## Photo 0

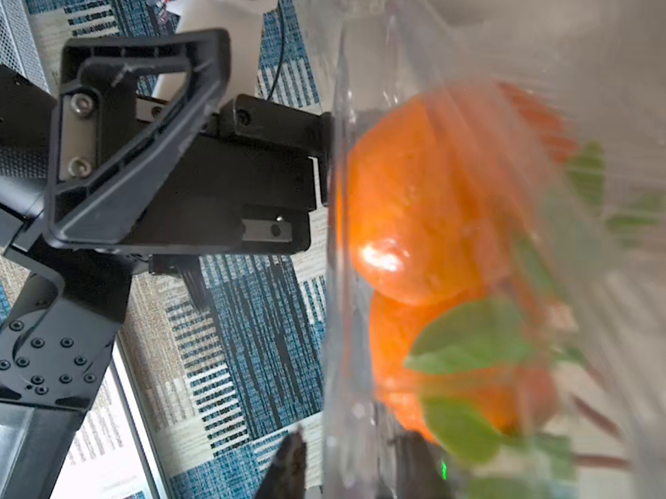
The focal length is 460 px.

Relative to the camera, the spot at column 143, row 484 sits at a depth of 78.1 cm.
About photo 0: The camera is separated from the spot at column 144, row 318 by 73.7 cm.
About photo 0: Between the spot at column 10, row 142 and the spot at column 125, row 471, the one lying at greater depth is the spot at column 125, row 471.
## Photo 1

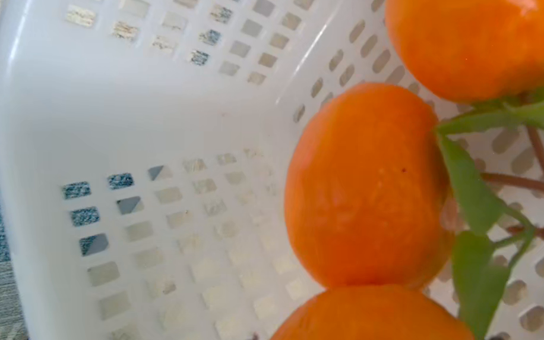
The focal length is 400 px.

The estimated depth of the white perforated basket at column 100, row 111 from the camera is 17.2 cm.
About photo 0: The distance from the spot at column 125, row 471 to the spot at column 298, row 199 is 70.1 cm.
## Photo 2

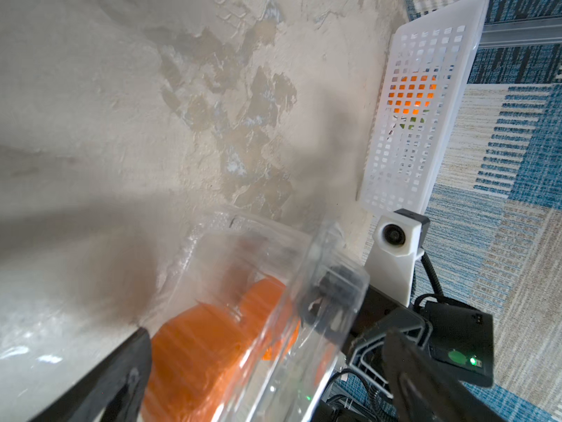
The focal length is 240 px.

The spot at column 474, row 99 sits 53.7 cm from the camera.
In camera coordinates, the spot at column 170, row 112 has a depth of 12.0 cm.
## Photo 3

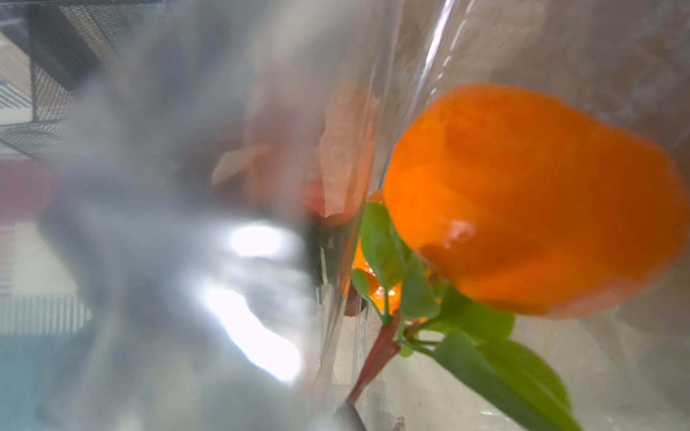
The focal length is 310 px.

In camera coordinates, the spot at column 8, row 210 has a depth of 56.4 cm.
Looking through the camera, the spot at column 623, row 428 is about 11.9 cm away.
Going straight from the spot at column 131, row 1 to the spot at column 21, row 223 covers 52.5 cm.
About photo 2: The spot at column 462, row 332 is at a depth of 22.6 cm.
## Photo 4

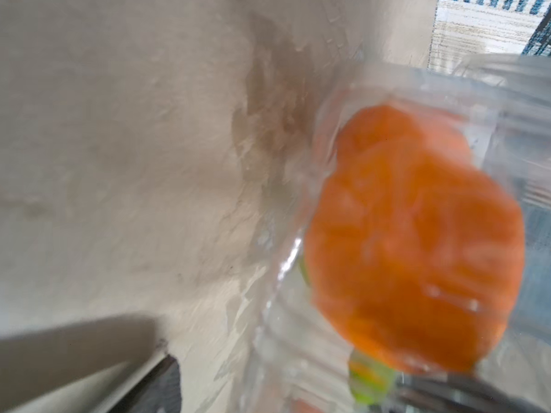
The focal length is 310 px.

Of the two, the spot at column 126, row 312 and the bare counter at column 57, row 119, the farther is the spot at column 126, row 312.
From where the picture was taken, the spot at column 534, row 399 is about 53.4 cm away.
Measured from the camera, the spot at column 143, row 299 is 8.8 cm away.
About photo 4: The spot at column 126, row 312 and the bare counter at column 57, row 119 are 4.9 cm apart.
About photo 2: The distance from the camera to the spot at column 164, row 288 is 14.8 cm.
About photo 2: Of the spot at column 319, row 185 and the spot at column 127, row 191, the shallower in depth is the spot at column 127, row 191.
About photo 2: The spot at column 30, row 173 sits 8.3 cm from the camera.
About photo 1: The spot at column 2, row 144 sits 16.2 cm from the camera.
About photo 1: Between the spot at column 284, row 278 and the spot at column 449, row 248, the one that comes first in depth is the spot at column 449, row 248.
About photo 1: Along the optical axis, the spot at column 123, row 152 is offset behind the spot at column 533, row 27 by 9.0 cm.
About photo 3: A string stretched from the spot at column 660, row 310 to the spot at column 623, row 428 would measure 4.3 cm.
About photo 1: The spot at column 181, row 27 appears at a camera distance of 16.9 cm.
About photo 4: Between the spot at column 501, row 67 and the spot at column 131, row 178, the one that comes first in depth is the spot at column 131, row 178.
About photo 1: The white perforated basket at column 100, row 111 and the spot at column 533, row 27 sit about 15.3 cm from each other.
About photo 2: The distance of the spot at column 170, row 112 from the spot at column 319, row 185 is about 20.8 cm.
